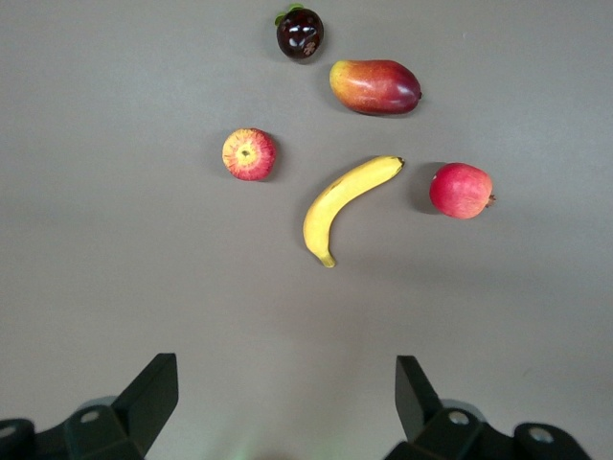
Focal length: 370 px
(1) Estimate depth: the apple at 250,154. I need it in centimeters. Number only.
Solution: 48.9
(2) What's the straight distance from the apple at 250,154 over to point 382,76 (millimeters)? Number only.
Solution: 196
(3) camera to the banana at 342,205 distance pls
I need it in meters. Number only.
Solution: 0.529
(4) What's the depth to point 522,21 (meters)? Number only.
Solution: 0.493
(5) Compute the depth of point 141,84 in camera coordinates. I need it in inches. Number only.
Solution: 21.0
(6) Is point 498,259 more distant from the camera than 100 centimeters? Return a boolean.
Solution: false
